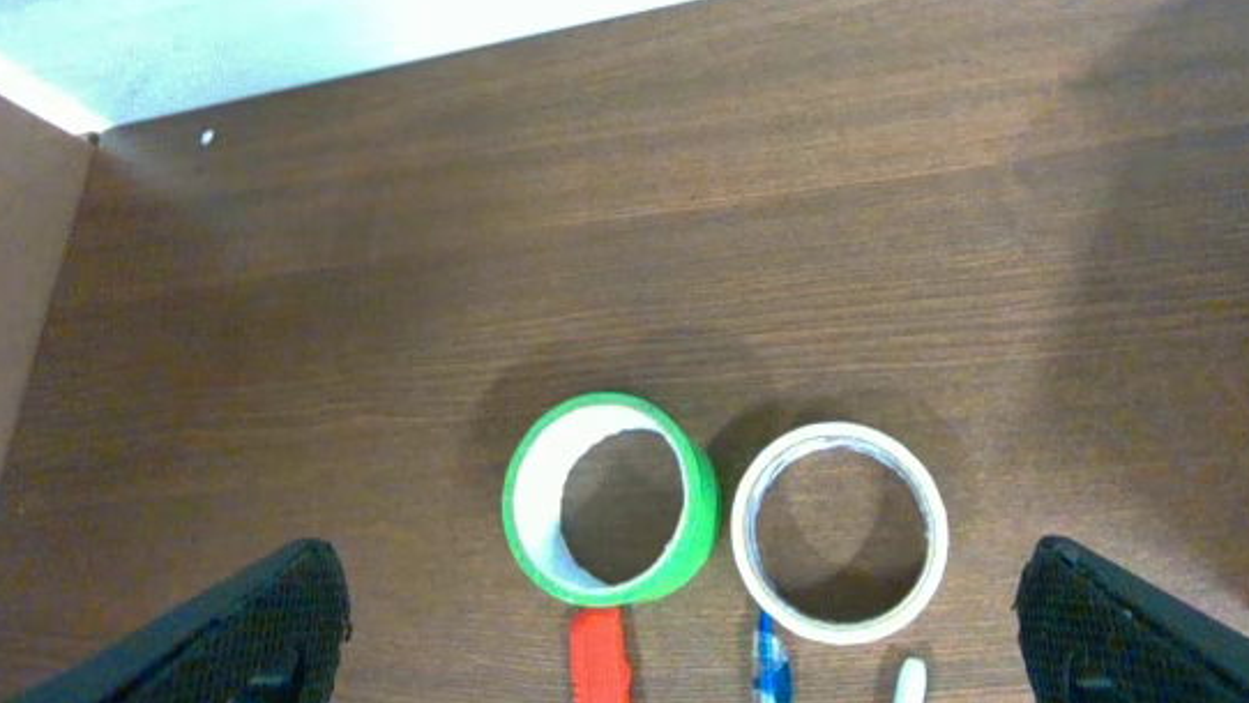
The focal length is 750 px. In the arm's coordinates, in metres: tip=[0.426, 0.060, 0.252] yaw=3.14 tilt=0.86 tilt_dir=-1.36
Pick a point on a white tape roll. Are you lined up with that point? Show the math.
White tape roll: at (839, 533)
Spot straight below the gripper: (831, 599)
Error right in the image ≈ 0.006 m
Error up in the image ≈ 0.028 m
Image right, in the arm's axes = (cos(yaw), sin(yaw)) = (cos(3.14), sin(3.14)) = (-1.000, 0.002)
Image up, in the arm's axes = (-sin(yaw), cos(yaw)) = (-0.002, -1.000)
Move = error right × image right + error up × image up = 0.006 × (-1.000, 0.002) + 0.028 × (-0.002, -1.000) = (-0.006, -0.028) m
Goal = tip + move = (0.426, 0.060) + (-0.006, -0.028) = (0.420, 0.032) m
Length of the move = √((-0.006)² + (-0.028)²) = 0.029 m
Lined up (within 0.02 m)? 0.029 ≥ 0.02, so no
